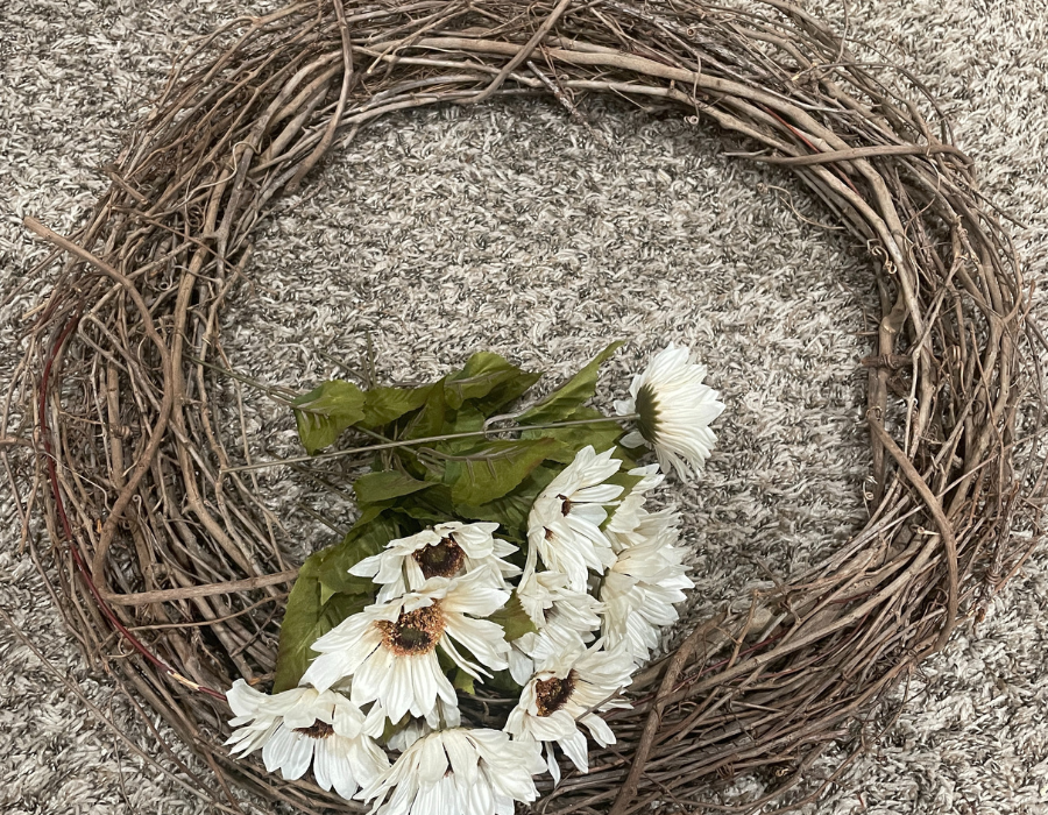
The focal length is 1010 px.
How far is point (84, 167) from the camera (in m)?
0.708
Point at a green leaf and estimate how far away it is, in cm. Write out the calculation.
Pixel: (495, 468)
Edge pixels: (451, 487), (556, 441)
Apparent size = √((556 − 451)² + (487 − 441)²) = 115 px
True size ≈ 6.2 cm
Distance = focal length × true size ÷ apparent size = 1010 × 6.2 ÷ 115 = 54.5 cm
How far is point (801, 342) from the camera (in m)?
0.705
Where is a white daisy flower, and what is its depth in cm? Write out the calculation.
Pixel: (413, 644)
Edge pixels: (309, 684), (507, 597)
Apparent size = √((507 − 309)² + (684 − 597)²) = 216 px
True size ≈ 11.1 cm
Distance = focal length × true size ÷ apparent size = 1010 × 11.1 ÷ 216 = 51.9 cm
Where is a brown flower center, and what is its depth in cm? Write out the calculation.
Pixel: (413, 631)
Edge pixels: (383, 642), (443, 621)
Apparent size = √((443 − 383)² + (642 − 621)²) = 64 px
True size ≈ 3.2 cm
Distance = focal length × true size ÷ apparent size = 1010 × 3.2 ÷ 64 = 50.5 cm
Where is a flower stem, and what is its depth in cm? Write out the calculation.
Pixel: (422, 441)
Edge pixels: (222, 469), (635, 413)
Apparent size = √((635 − 222)² + (469 − 413)²) = 417 px
True size ≈ 23.9 cm
Distance = focal length × true size ÷ apparent size = 1010 × 23.9 ÷ 417 = 57.9 cm
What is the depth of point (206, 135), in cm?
66.7
